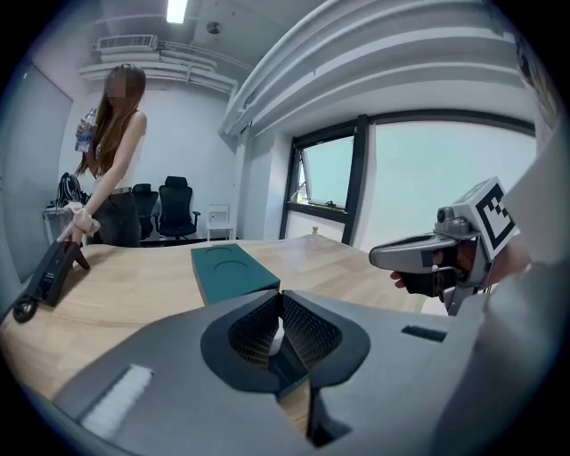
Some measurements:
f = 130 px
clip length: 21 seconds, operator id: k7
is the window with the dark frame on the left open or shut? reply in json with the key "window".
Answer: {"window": "open"}
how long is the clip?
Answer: 21 seconds
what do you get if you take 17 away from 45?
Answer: 45 minus 17 is 28.
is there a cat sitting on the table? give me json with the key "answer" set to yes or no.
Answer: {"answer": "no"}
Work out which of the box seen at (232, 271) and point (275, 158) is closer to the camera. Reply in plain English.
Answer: Comparing the box seen at (232, 271) and point (275, 158), the smaller distance from the camera belongs to the box seen at (232, 271).
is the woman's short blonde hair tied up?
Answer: no, her hair is long and brown
